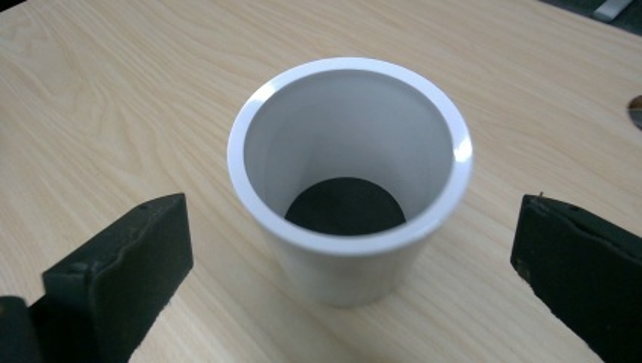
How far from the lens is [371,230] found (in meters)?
0.190

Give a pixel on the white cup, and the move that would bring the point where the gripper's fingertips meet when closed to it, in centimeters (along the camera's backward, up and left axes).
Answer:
[349, 188], offset (-8.8, 0.2, -0.8)

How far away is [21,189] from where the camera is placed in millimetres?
231

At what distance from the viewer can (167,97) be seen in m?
0.270

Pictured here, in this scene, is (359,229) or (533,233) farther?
(359,229)

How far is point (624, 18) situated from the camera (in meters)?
1.268

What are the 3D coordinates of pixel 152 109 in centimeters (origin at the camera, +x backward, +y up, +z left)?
(-26.4, 5.8, 13.6)

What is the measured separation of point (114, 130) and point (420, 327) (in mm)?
256

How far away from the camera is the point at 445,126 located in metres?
0.123

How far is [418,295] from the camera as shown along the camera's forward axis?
181mm

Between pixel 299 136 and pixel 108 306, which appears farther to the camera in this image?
pixel 299 136

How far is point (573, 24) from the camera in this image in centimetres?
29.3

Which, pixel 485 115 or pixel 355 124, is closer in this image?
pixel 355 124

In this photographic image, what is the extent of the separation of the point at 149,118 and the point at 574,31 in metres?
0.371

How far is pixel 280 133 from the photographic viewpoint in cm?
15.1

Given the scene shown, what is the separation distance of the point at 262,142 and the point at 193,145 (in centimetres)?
12.5

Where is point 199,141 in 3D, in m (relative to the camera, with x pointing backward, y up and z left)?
(-0.245, 0.030, 0.090)

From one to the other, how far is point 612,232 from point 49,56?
416 millimetres
